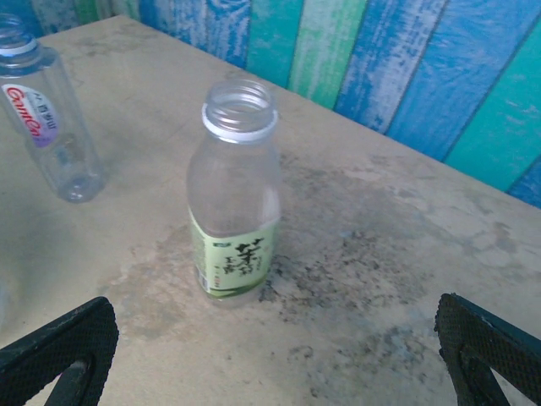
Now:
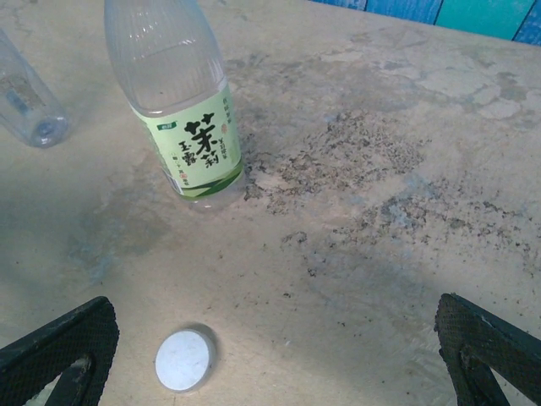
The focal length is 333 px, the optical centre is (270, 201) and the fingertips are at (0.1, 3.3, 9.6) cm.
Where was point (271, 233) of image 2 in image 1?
[281, 341]
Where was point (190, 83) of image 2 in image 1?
[253, 217]
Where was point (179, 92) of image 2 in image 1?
[242, 222]
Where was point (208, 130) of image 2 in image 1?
[253, 250]
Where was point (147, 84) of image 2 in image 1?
[218, 214]
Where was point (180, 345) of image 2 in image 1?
out of view
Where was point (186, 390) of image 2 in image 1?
out of view
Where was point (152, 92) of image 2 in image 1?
[220, 220]
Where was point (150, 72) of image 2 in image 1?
[223, 207]
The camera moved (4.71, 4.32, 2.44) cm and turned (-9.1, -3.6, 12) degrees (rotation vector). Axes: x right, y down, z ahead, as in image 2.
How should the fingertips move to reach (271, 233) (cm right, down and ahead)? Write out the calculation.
Match in image 1: (281, 341)
Lens distortion: small
Without the rotation = (281, 341) rotated by (9.1, 3.6, -12) degrees = (323, 276)
Shift in x = 323 - 271 = 52 px
Pixels from centre = 323 - 270 = 53 px
Depth = (focal length * move right - pixels from centre * move ahead) / shift = (333 * 4.71 - 53 * 2.44) / 52 = (1568.43 - 129.32) / 52 = 1439.11 / 52 = 27.7 cm
Right of the camera = (x - centre x) * depth / focal length = (271 - 270) * 27.7 / 333 = 0.1 cm
Down from the camera = (y - centre y) * depth / focal length = (233 - 201) * 27.7 / 333 = 2.7 cm
From the fingertips = (right, down, depth) - fingertips = (0.1, 2.7, 27.7) - (0.1, 3.3, 9.6) = (0.0, -0.6, 18.1) cm
Would closing now pinch that exact spot? no
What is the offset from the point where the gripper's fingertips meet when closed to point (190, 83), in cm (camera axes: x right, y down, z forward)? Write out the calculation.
Match in image 1: (253, 217)
Lens distortion: small
Without the rotation = (253, 217) rotated by (9.1, 3.6, -12) degrees = (272, 165)
Shift in x = 272 - 190 = 82 px
Pixels from centre = 272 - 270 = 2 px
Depth = (focal length * move right - pixels from centre * move ahead) / shift = (333 * 4.71 - 2 * 2.44) / 82 = (1568.43 - 4.88) / 82 = 1563.55 / 82 = 19.1 cm
Right of the camera = (x - centre x) * depth / focal length = (190 - 270) * 19.1 / 333 = -4.6 cm
Down from the camera = (y - centre y) * depth / focal length = (83 - 201) * 19.1 / 333 = -6.8 cm
From the fingertips = (right, down, depth) - fingertips = (-4.6, -6.8, 19.1) - (0.1, 3.3, 9.6) = (-4.7, -10.1, 9.5) cm
Would closing now pinch that exact spot? no
